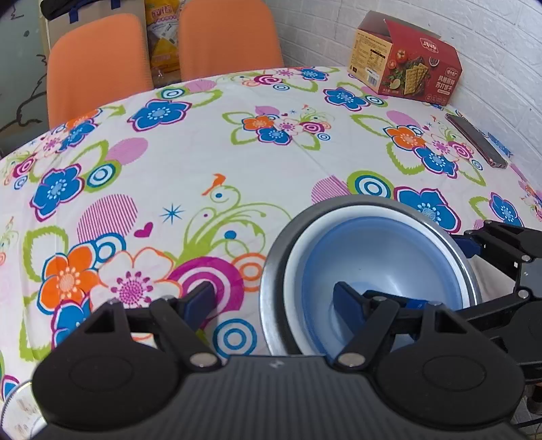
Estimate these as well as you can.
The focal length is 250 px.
The spot at pixel x=287, y=133 lies at roughly 28.1 centimetres from the camera.
Taking depth into account, the spot at pixel x=339, y=40 and the spot at pixel x=332, y=68 are 36.3 centimetres apart.
Measured from the camera, the spot at pixel x=339, y=40 is 67.6 centimetres away.
The Euclidean distance from the spot at pixel x=380, y=136 to the spot at pixel x=287, y=133 measures 13.1 centimetres.
Of the spot at pixel x=332, y=68 and the spot at pixel x=395, y=260, the one sitting further away is the spot at pixel x=332, y=68.
The z-distance from the camera to the spot at pixel x=246, y=255 is 18.0 centimetres.
Looking through the camera, the spot at pixel x=380, y=136 is about 30.7 centimetres away.
The spot at pixel x=288, y=42 appears at a camera distance of 90.4 centimetres.
